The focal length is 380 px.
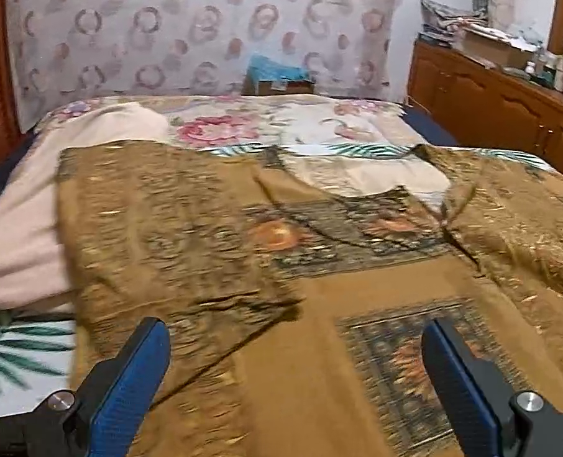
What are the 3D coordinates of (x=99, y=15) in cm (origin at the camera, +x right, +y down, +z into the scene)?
(-94.4, -109.1, 160.3)

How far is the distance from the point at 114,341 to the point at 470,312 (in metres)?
0.223

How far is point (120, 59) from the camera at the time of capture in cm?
177.5

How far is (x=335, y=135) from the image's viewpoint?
1.205 meters

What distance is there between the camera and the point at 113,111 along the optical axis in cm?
35.7

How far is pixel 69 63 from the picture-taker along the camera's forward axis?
1695 millimetres

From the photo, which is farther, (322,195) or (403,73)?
(403,73)

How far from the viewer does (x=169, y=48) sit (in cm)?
181.7

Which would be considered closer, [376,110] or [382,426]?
[382,426]

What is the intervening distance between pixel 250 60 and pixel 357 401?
2061 mm

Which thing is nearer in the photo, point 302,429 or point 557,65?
point 302,429

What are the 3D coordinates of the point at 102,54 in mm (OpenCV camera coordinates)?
(-945, -913, 1729)

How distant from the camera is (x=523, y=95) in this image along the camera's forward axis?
1407 millimetres

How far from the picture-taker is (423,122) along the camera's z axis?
144.3cm

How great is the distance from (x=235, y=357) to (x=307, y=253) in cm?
10.2

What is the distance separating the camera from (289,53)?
1.992 m

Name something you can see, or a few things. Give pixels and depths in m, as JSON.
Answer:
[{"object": "bed", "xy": [243, 125], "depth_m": 1.185}, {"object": "pink cloth", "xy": [13, 243], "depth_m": 0.215}]

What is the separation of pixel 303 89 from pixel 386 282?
1796mm
